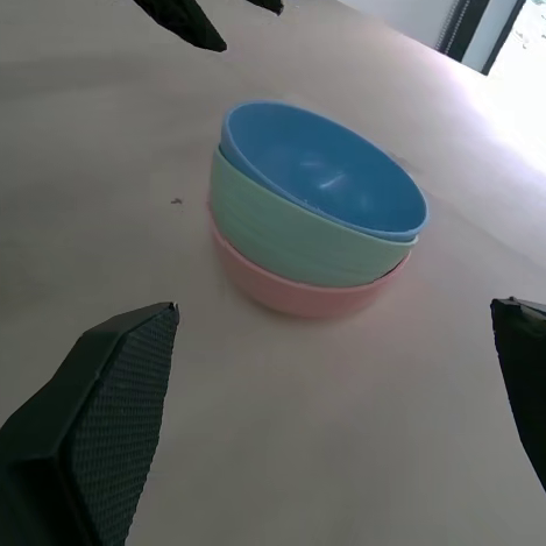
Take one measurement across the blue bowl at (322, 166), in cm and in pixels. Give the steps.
Actual size ≈ 13.6 cm
Endpoints: (224, 117), (426, 218)
Apparent size = √((426 - 224)² + (218 - 117)²) = 226 px
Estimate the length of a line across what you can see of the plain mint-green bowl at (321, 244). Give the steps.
Actual size ≈ 11.3 cm
Endpoints: (211, 195), (385, 273)
Apparent size = √((385 - 211)² + (273 - 195)²) = 191 px
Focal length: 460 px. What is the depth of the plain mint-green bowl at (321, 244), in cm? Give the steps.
Distance = focal length · actual size / apparent size = 460 · 11.3 / 191 = 27.2 cm
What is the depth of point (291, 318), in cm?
28.6
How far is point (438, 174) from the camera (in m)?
0.481
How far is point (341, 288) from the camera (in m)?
0.272
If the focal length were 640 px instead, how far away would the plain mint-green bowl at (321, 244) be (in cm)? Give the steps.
Distance = focal length · actual size / apparent size = 640 · 11.3 / 191 = 37.9 cm
